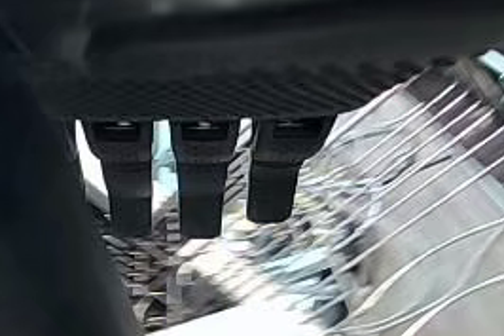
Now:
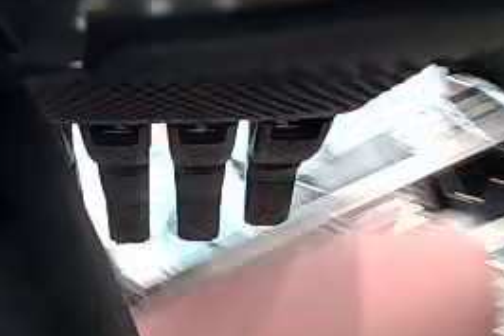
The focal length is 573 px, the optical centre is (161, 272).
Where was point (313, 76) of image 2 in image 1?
on the gripper
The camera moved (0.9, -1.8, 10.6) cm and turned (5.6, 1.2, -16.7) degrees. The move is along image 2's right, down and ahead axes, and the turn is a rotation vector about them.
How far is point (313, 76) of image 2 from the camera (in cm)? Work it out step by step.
Same point in image 1: it moves with the camera, so can't triangulate
Estimated depth ~ 6.3 cm
